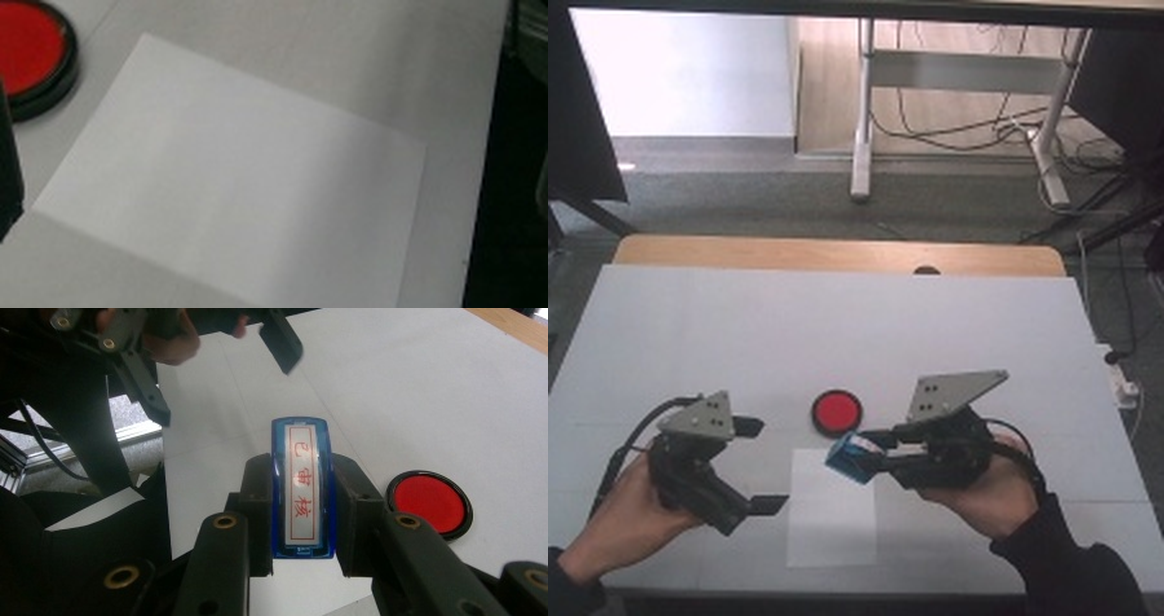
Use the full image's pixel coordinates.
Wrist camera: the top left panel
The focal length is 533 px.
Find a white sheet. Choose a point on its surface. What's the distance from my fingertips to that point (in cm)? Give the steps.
Where the fingertips would meet: at (268, 123), depth ≈ 10.8 cm
White sheet: at (240, 189), depth ≈ 22.8 cm
Forward = object depth - fingertip depth = 22.8 - 10.8 = 12.0 cm
Right of the fingertips ≈ -0.6 cm
Down from the fingertips ≈ 2.3 cm
Total distance = sqrt(forward^2 + right^2 + down^2) = sqrt(12.0^2 + (-0.6)^2 + 2.3^2) = 12.2 cm
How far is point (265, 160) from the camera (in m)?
0.238
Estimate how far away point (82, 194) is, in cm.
21.5
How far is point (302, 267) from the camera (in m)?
0.214
